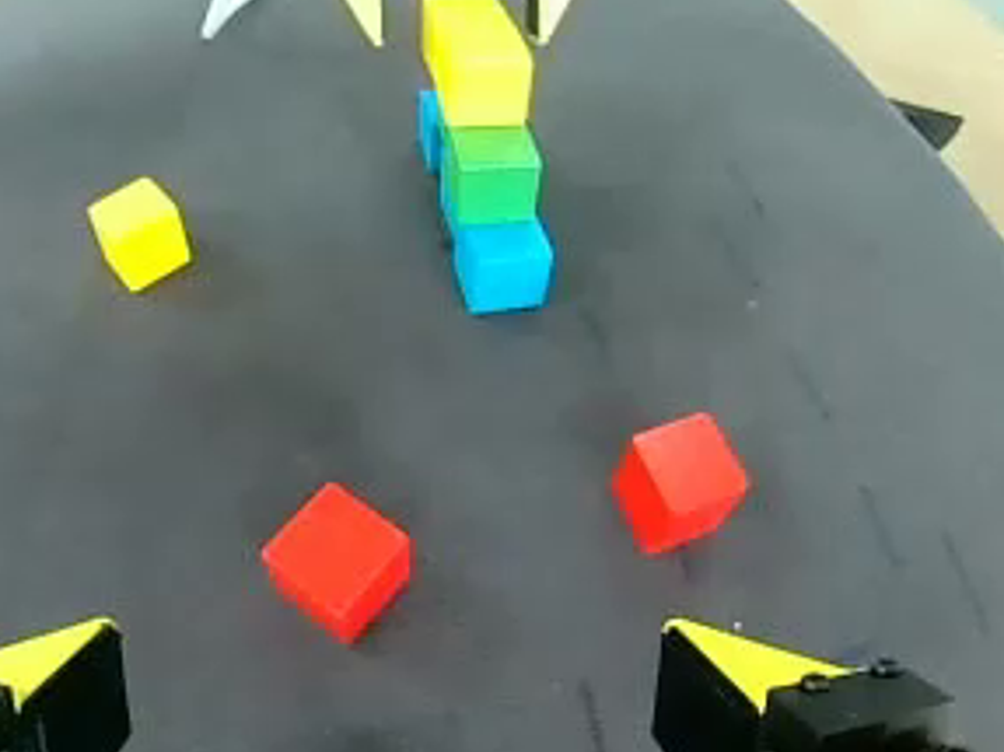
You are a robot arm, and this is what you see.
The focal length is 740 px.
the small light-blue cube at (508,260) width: 3.7 cm
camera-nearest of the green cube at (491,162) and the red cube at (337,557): the red cube
